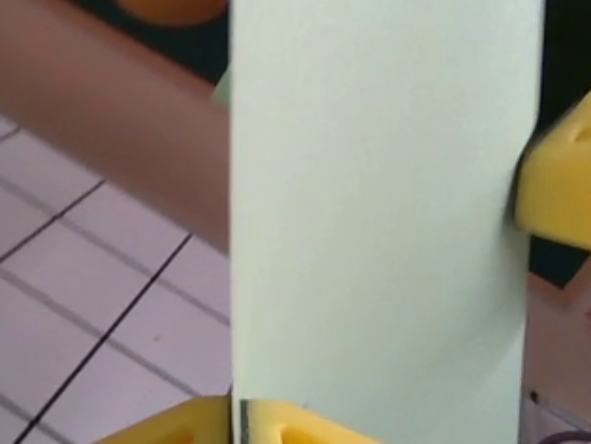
### Next: depth of the spot at [177, 85] minus depth of the spot at [66, 296].
(a) 19.8 centimetres
(b) 34.5 centimetres
a

### Tell me the distance between the camera and the spot at [185, 426].
(a) 37.4 centimetres
(b) 8.3 centimetres
(c) 17.6 centimetres
b

### Need the closer of the spot at [204, 219] and the spot at [435, 283] to the camera.
(a) the spot at [435, 283]
(b) the spot at [204, 219]
a

